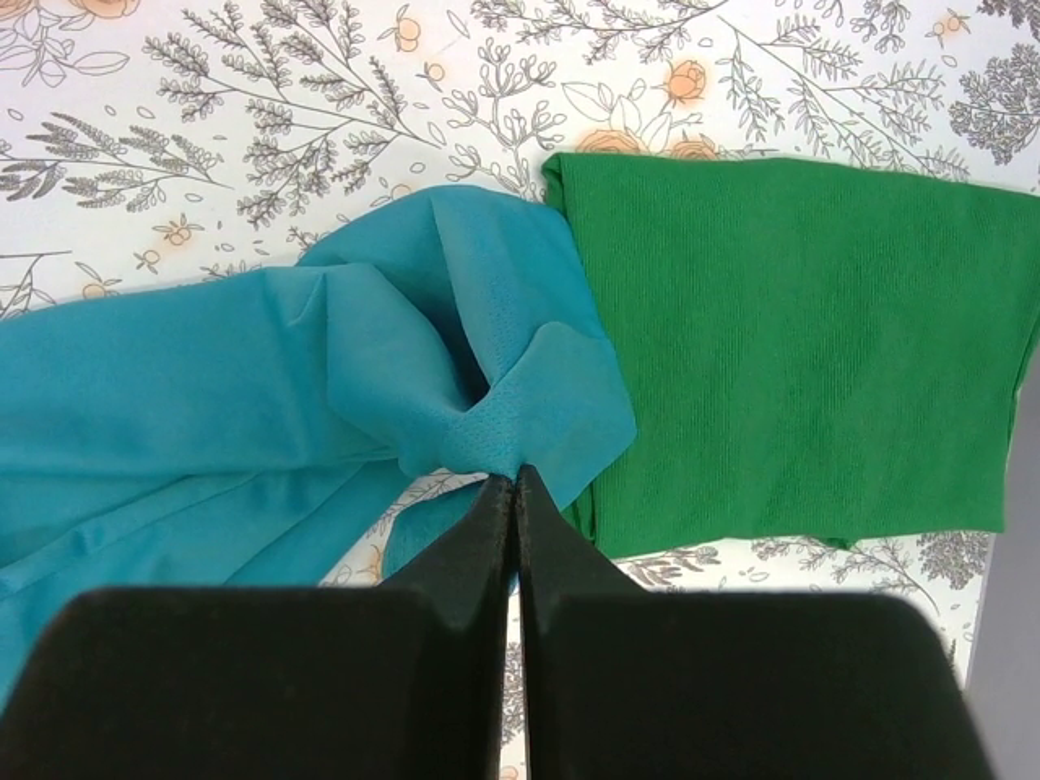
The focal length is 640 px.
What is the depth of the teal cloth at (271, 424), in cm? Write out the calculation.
Physical size ≈ 13.2 cm
Endpoints: (222, 281), (323, 572)
Size in the image = sqrt((323 - 222)^2 + (572 - 281)^2) = 308 px
Distance = focal length * physical size / size in the image = 640 * 13.2 / 308 = 27.4 cm
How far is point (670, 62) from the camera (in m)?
0.294
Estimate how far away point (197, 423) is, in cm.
25.0
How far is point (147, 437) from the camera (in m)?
0.248
